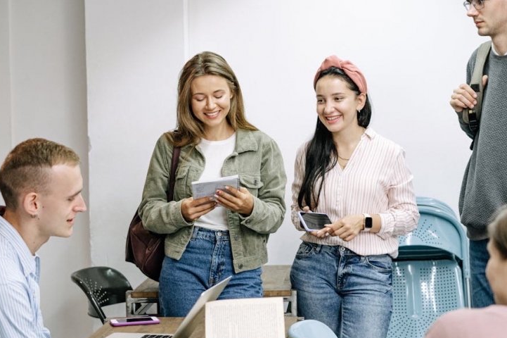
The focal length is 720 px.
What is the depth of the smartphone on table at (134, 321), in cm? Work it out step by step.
Endpoints: (109, 322), (159, 319)
Actual size ≈ 19.6 cm
Apparent size = √((159 − 109)² + (322 − 319)²) = 50 px
Depth = focal length × actual size / apparent size = 720 × 19.6 / 50 = 282.2 cm
